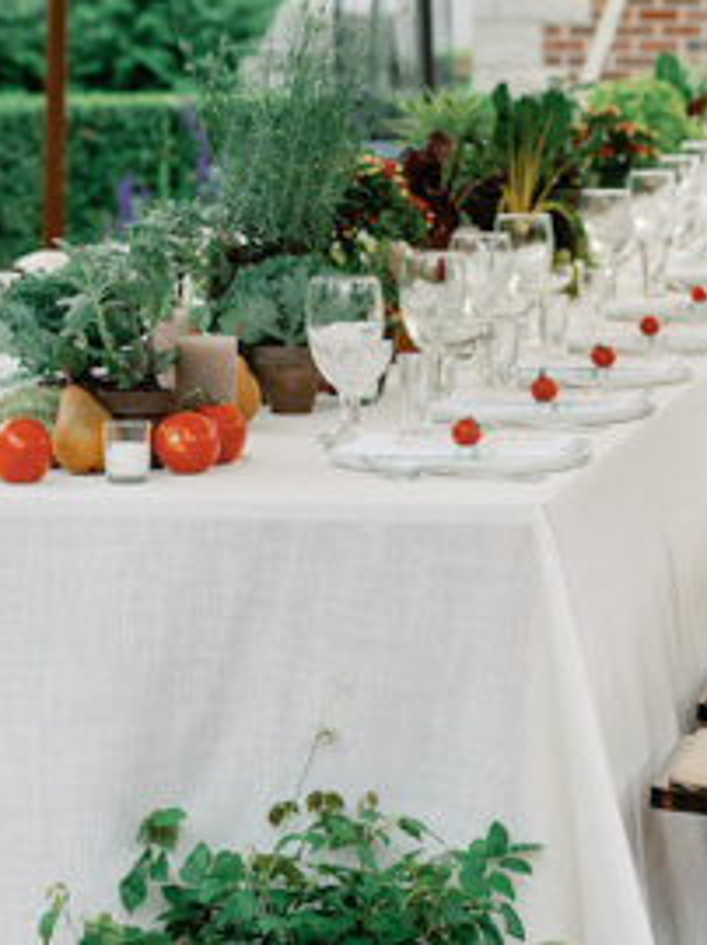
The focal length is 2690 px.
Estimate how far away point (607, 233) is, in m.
5.297
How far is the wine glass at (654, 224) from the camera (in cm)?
548.0
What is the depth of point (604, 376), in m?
4.062
